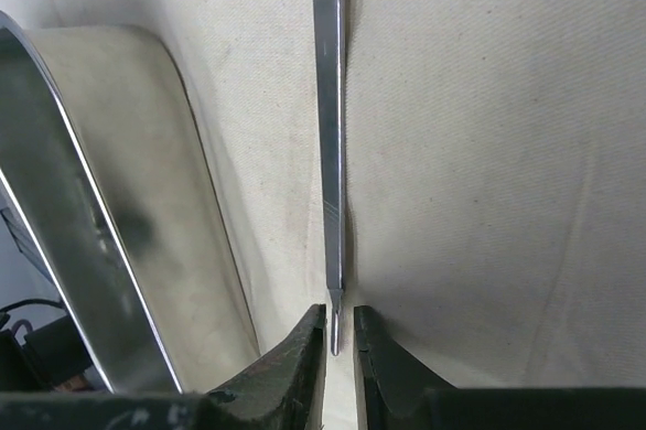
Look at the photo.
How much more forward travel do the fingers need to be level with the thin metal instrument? About 28 millimeters
